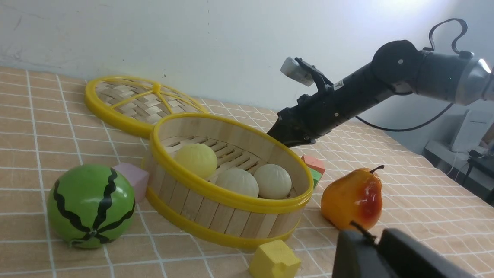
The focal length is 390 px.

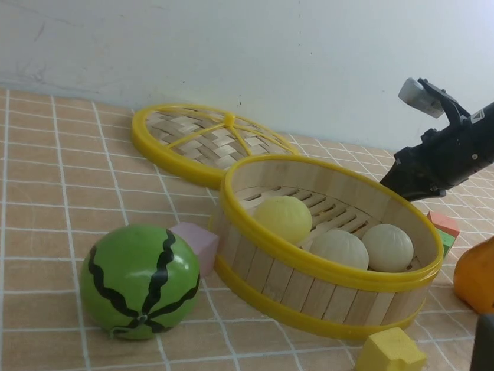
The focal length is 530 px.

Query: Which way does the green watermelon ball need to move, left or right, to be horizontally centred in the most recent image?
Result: right
